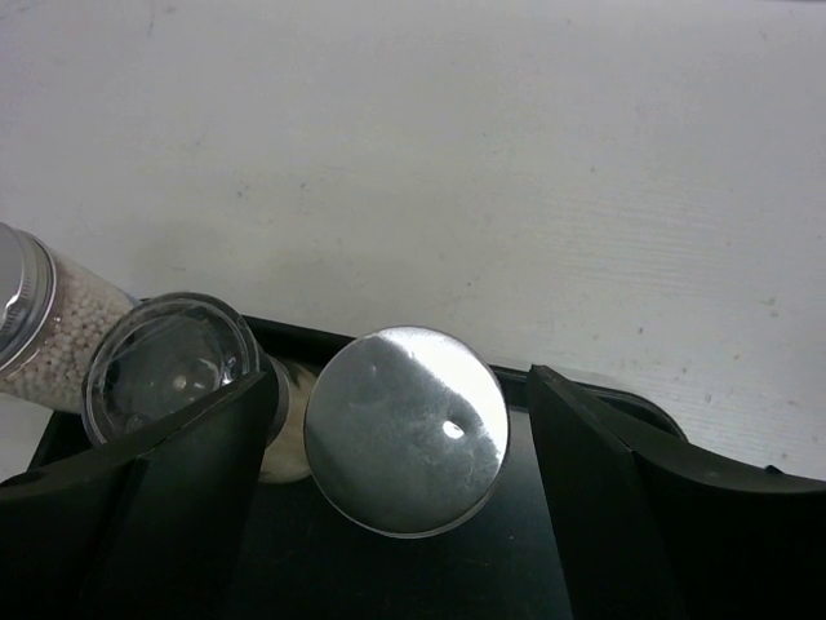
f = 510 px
Q1. Which one's closer to my fingers, the black tray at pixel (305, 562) or the white-lidded jar at pixel (58, 310)?
A1. white-lidded jar

